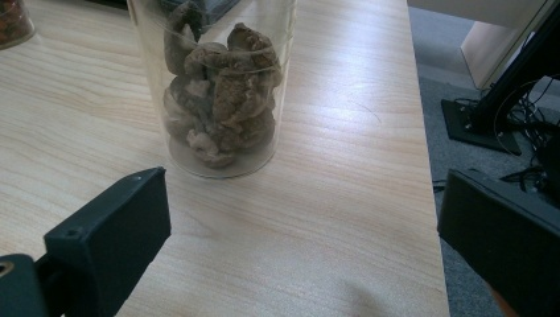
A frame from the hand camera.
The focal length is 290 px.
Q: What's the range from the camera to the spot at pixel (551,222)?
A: Depth: 2.5 inches.
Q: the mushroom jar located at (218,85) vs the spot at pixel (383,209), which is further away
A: the spot at pixel (383,209)
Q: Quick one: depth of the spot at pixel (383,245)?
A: 5.2 inches.
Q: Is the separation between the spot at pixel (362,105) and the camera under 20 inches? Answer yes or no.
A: Yes
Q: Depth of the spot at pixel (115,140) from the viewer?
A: Roughly 6.3 inches from the viewpoint.
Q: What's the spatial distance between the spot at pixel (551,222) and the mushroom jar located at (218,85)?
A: Just about 4.3 inches.
